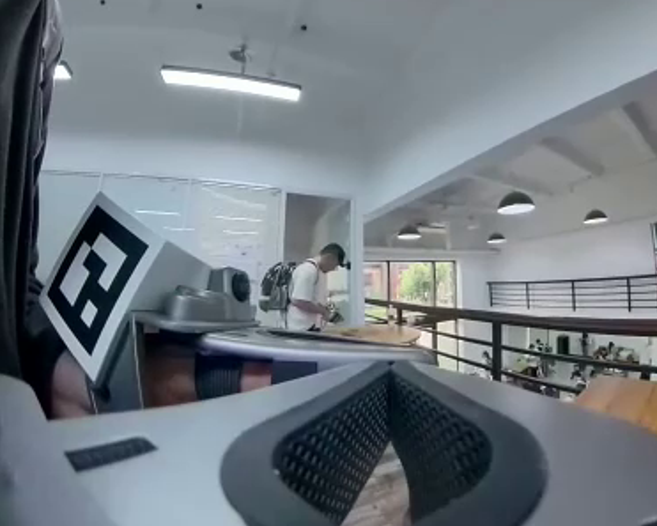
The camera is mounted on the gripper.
How much depth separates point (505, 151) from point (408, 101), in metres?
1.1 m.
Depth comparison between point (555, 123) and point (597, 156): which is farther?
Point (597, 156).
Estimate the distance from the camera to point (213, 54). In metres, please.
2.6 m.
Guess how far point (200, 45) is from the lens. In metres, please.
2.4 m.
So how far away from us is point (541, 30) in this picture, in metres?
1.0 m.
Any idea how far point (555, 123) is from point (597, 156), in metres?
4.9 m.
